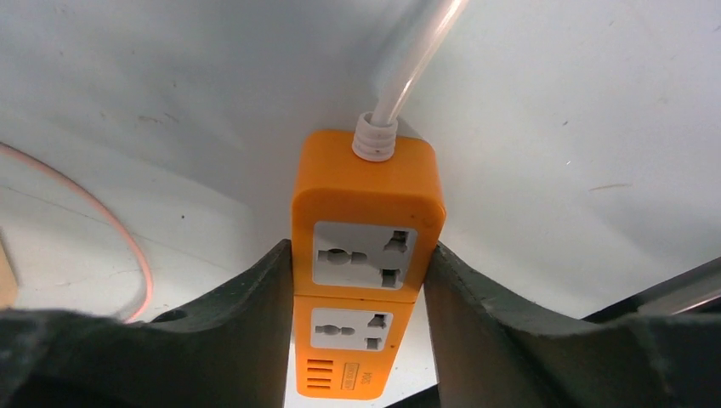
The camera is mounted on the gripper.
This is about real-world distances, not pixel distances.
the spot at column 362, row 190 to the spot at column 334, row 331 straight line - 0.078m
more distant of the spot at column 422, row 82 / the spot at column 209, row 287 - the spot at column 209, row 287
deeper of the spot at column 334, row 331 and the spot at column 422, row 258 - the spot at column 334, row 331
farther from viewpoint the spot at column 460, row 172 vs the spot at column 220, row 25 - the spot at column 460, row 172
sensor-to-spot at column 362, row 190 distance - 0.109m
line length the spot at column 460, row 172 to the spot at column 422, row 82 - 0.040m
